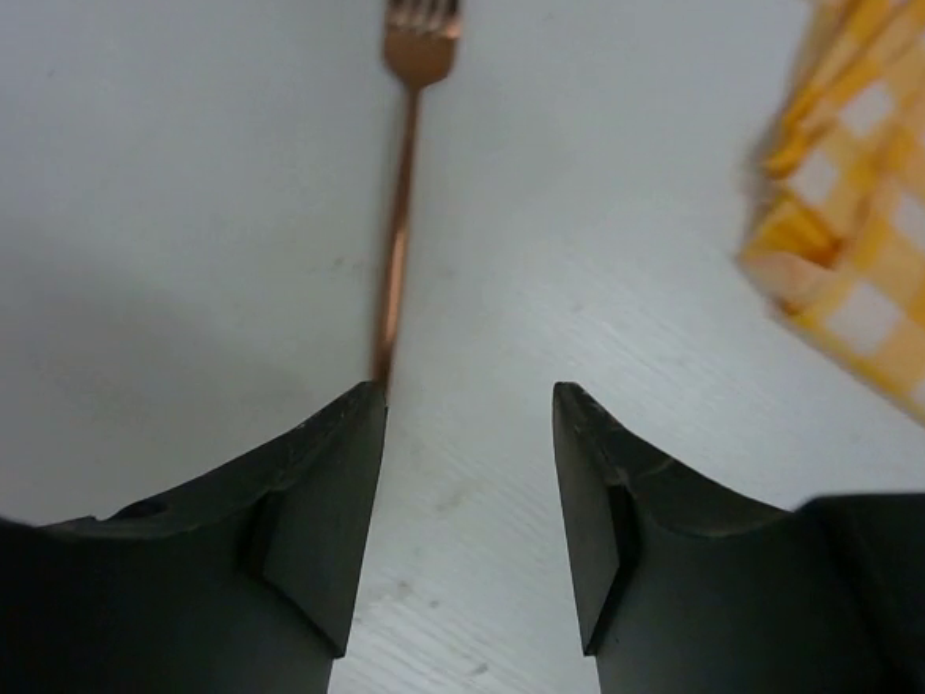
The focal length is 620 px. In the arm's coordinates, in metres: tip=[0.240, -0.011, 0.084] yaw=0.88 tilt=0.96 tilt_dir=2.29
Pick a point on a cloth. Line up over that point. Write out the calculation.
Cloth: at (873, 245)
Spot straight below the gripper: (439, 379)
Gap right in the picture ≈ 0.170 m
Gap up in the picture ≈ 0.051 m
Picture right, in the arm's axes = (cos(yaw), sin(yaw)) = (cos(0.88), sin(0.88)) = (0.637, 0.771)
Picture up, in the arm's axes = (-sin(yaw), cos(yaw)) = (-0.771, 0.637)
Move = gap right × picture right + gap up × picture up = 0.170 × (0.637, 0.771) + 0.051 × (-0.771, 0.637) = (0.069, 0.164) m
New position = tip + move = (0.240, -0.011) + (0.069, 0.164) = (0.309, 0.153) m
Length of the move = √(0.069² + 0.164²) = 0.178 m
Lined up before moving (within 0.02 m)? 0.178 ≥ 0.02, so no
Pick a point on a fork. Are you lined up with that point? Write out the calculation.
Fork: at (423, 11)
Spot straight below the gripper: (439, 379)
Gap right in the picture ≈ -0.007 m
Gap up in the picture ≈ 0.133 m
Picture right, in the arm's axes = (cos(yaw), sin(yaw)) = (cos(0.88), sin(0.88)) = (0.637, 0.771)
Picture up, in the arm's axes = (-sin(yaw), cos(yaw)) = (-0.771, 0.637)
Move = gap right × picture right + gap up × picture up = -0.007 × (0.637, 0.771) + 0.133 × (-0.771, 0.637) = (-0.107, 0.079) m
New position = tip + move = (0.240, -0.011) + (-0.107, 0.079) = (0.133, 0.068) m
Length of the move = √((-0.107)² + 0.079²) = 0.133 m
Lined up (within 0.02 m)? 0.133 ≥ 0.02, so no
